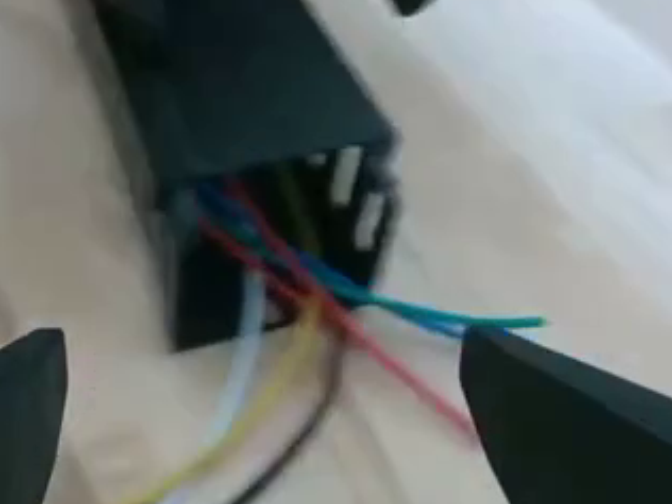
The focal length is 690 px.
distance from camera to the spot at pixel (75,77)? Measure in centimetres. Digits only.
19.6
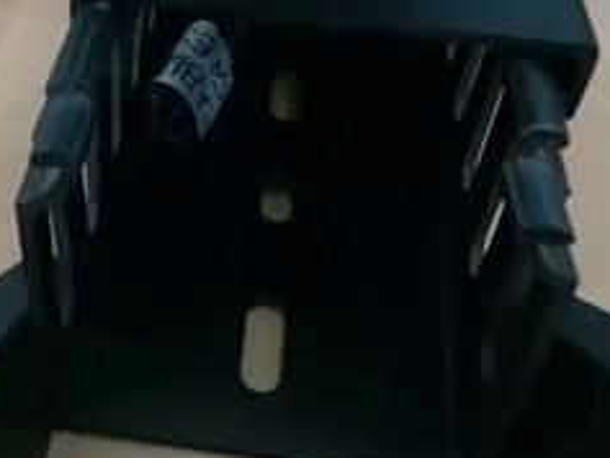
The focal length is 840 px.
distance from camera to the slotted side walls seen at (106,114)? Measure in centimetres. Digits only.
8.7
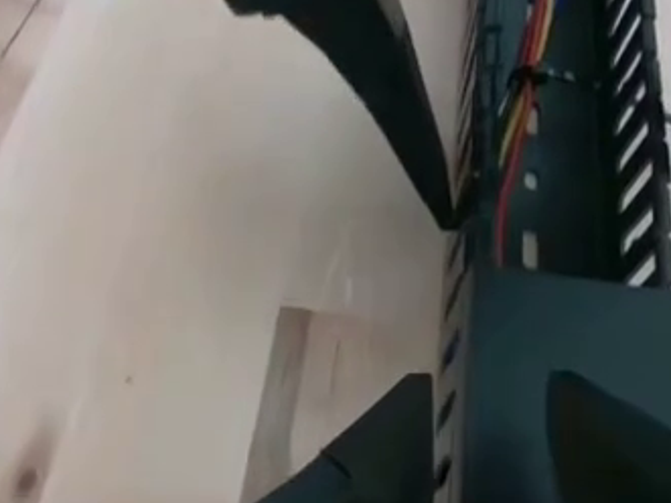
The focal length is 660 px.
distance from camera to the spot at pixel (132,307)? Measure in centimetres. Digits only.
18.7
